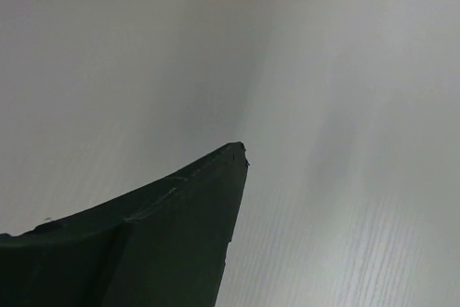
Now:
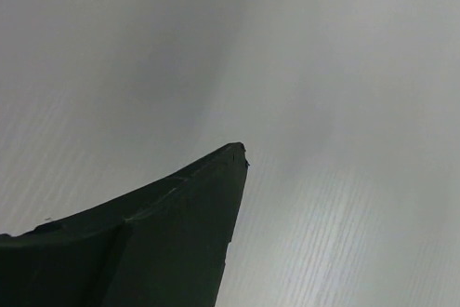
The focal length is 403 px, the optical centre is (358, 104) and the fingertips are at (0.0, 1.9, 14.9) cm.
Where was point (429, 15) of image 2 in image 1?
[442, 43]
